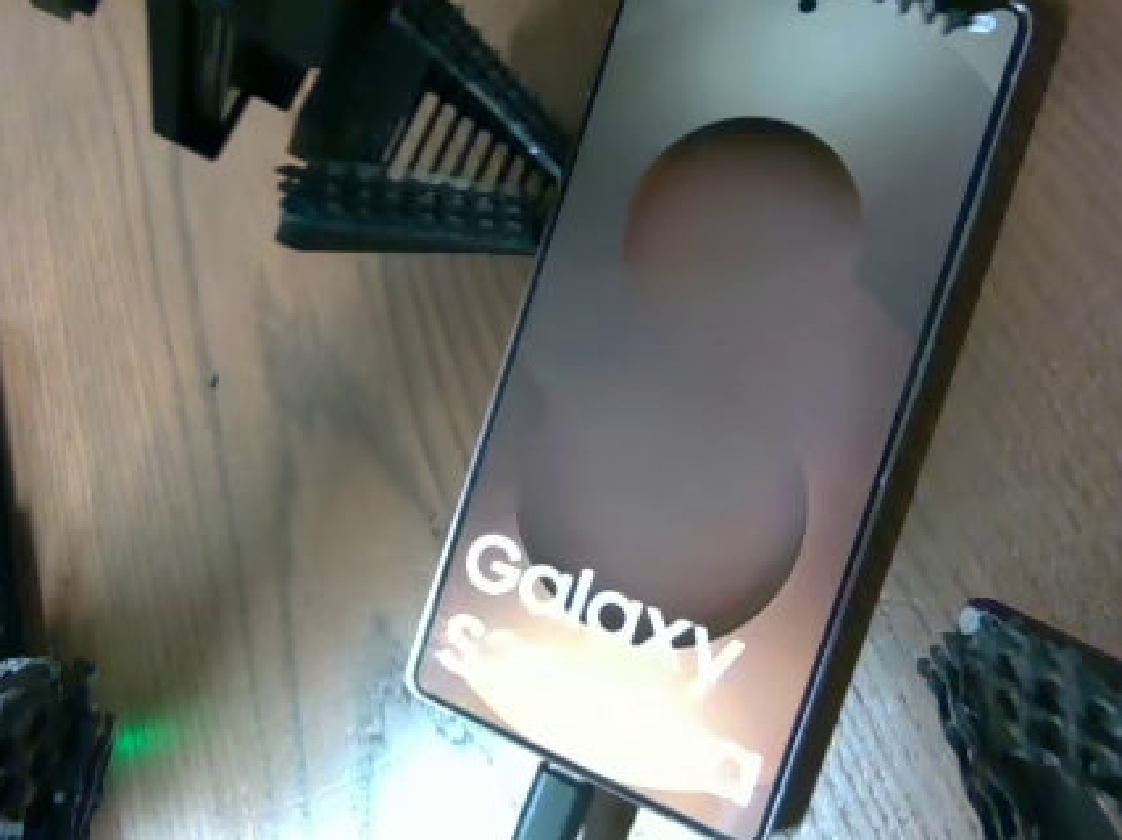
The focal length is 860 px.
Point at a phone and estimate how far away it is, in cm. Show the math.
Position in the image: (654, 580)
Edge pixels: (523, 315), (903, 435)
Size in pixels = √((903 − 523)² + (435 − 315)²) = 398 px
Actual size ≈ 8.1 cm
Depth = focal length × actual size ÷ size in pixels = 860 × 8.1 ÷ 398 = 17.5 cm
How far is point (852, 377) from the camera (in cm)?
15.6
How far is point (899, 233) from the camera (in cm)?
15.5
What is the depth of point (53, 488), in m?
0.334
